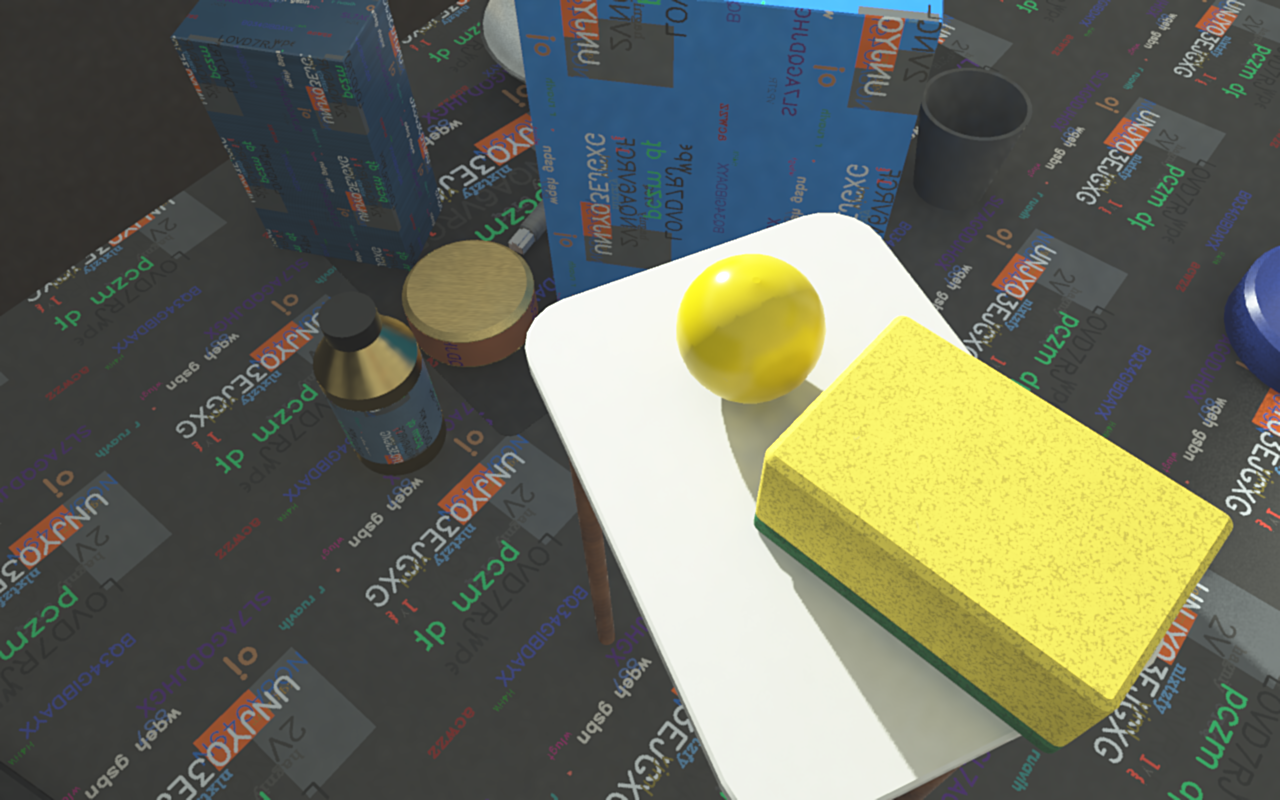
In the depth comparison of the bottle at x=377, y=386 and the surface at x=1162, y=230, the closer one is the bottle at x=377, y=386.
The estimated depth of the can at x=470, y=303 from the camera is 0.611 m.
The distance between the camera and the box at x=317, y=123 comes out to 0.571 m.
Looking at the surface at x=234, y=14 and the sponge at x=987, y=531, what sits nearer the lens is the sponge at x=987, y=531.
